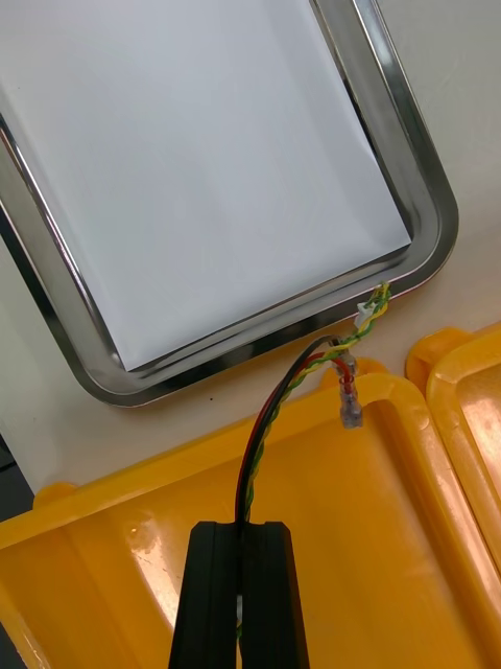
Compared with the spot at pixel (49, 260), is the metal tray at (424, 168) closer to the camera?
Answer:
yes
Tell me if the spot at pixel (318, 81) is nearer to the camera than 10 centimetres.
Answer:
no
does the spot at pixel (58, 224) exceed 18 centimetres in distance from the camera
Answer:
yes
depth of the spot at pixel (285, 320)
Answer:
roughly 25.9 centimetres
